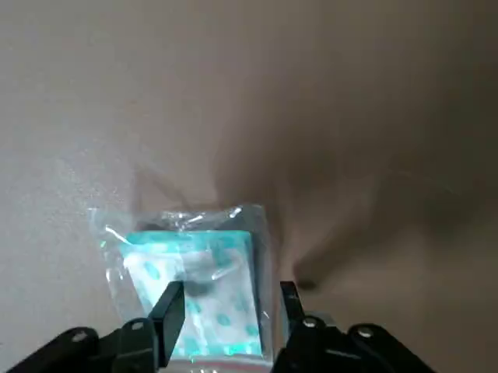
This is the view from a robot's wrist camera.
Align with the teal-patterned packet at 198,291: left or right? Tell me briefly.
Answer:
To line up with the teal-patterned packet at 198,291, the gripper must shift left.
